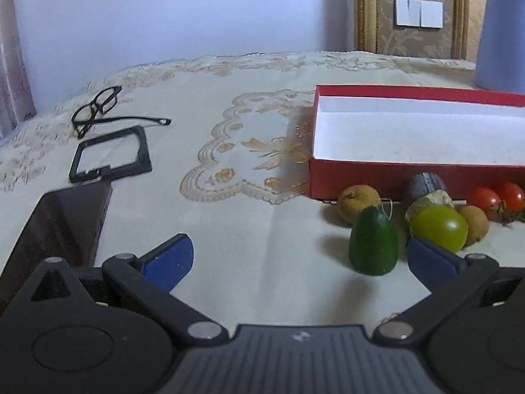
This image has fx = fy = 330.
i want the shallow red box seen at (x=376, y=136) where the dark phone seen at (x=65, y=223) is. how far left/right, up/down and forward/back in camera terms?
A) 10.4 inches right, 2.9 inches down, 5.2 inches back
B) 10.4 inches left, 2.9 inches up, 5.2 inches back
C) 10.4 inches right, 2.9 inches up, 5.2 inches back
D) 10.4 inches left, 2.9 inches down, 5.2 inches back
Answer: D)
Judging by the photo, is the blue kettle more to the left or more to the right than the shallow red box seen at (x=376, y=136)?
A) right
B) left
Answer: A)
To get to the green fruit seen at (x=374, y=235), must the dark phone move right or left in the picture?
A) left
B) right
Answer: B)
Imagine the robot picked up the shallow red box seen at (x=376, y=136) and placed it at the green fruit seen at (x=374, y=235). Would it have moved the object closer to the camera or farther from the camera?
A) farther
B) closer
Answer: B)
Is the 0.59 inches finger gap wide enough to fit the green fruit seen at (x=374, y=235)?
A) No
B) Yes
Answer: A)
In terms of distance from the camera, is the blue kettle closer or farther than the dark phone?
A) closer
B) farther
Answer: B)
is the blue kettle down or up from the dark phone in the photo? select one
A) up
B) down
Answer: A)
